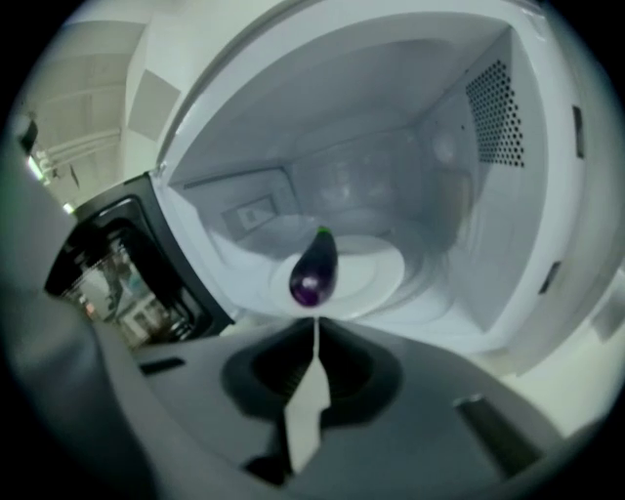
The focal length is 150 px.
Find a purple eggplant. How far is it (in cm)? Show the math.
Position in the image: (315, 270)
Opposite edges: (300, 258), (336, 280)
Apparent size = √((336 − 300)² + (280 − 258)²) = 42 px
Real size ≈ 3.8 cm
Depth = focal length × real size / apparent size = 150 × 3.8 / 42 = 13.6 cm
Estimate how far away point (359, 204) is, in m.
0.290
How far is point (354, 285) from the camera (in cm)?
15.4
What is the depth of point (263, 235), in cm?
27.8
